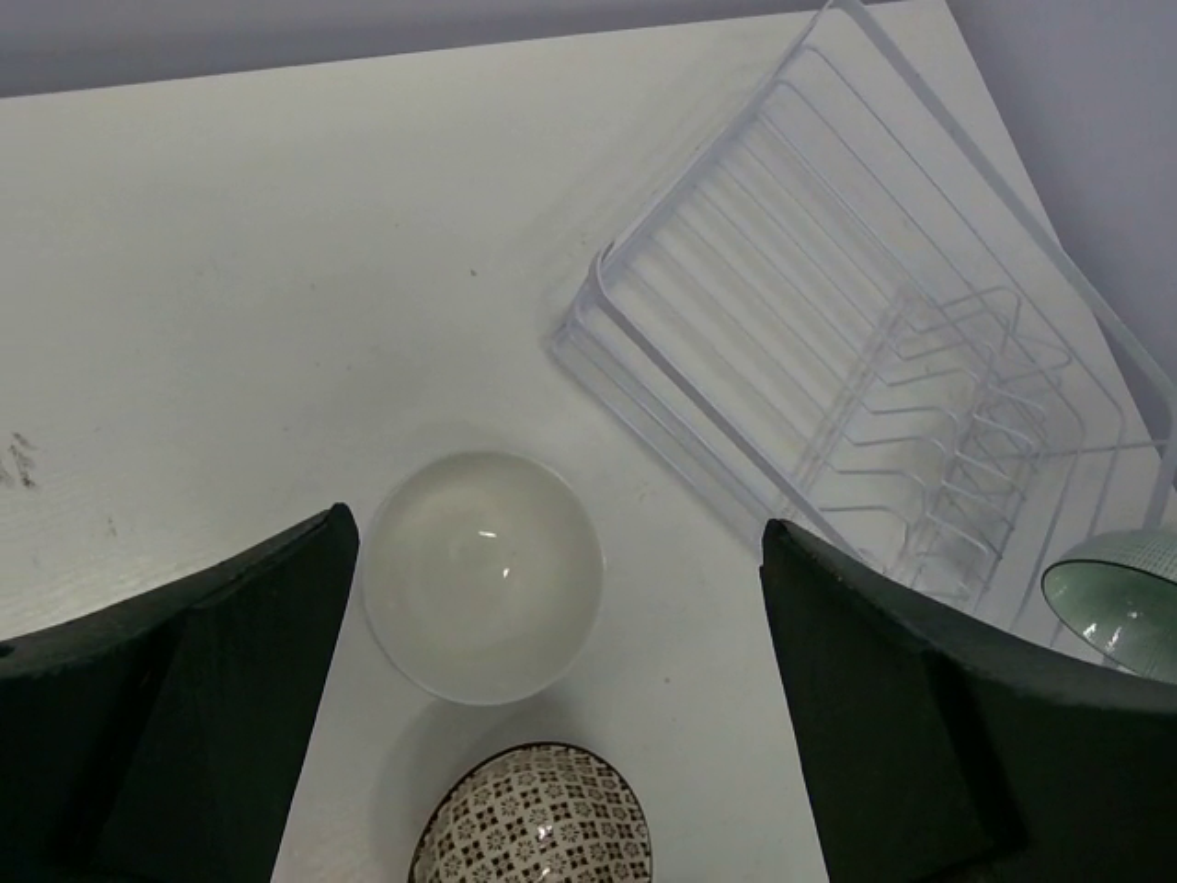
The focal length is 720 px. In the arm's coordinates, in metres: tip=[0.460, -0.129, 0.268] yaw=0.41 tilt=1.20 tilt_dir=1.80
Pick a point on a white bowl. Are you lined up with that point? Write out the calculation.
White bowl: pixel (480, 561)
Spot straight below the gripper: (391, 596)
Offset right in the picture ≈ 0.052 m
Offset up in the picture ≈ 0.023 m
Picture right, in the arm's axes = (cos(yaw), sin(yaw)) = (cos(0.41), sin(0.41)) = (0.917, 0.399)
Picture up, in the arm's axes = (-sin(yaw), cos(yaw)) = (-0.399, 0.917)
Move = offset right · picture right + offset up · picture up = 0.052 · (0.917, 0.399) + 0.023 · (-0.399, 0.917) = (0.039, 0.042) m
Target = tip + move = (0.460, -0.129) + (0.039, 0.042) = (0.499, -0.087) m
Distance to move = √(0.039² + 0.042²) = 0.057 m
Lined up (within 0.02 m)? 0.057 ≥ 0.02, so no
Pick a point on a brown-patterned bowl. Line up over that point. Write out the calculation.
Brown-patterned bowl: pixel (541, 814)
Spot straight below the gripper: (391, 596)
Offset right in the picture ≈ 0.074 m
Offset up in the picture ≈ -0.093 m
Picture right, in the arm's axes = (cos(yaw), sin(yaw)) = (cos(0.41), sin(0.41)) = (0.917, 0.399)
Picture up, in the arm's axes = (-sin(yaw), cos(yaw)) = (-0.399, 0.917)
Move = offset right · picture right + offset up · picture up = 0.074 · (0.917, 0.399) + (-0.093) · (-0.399, 0.917) = (0.105, -0.056) m
Target = tip + move = (0.460, -0.129) + (0.105, -0.056) = (0.565, -0.185) m
Distance to move = √(0.105² + (-0.056)²) = 0.119 m
Lined up before moving (within 0.02 m)? 0.119 ≥ 0.02, so no
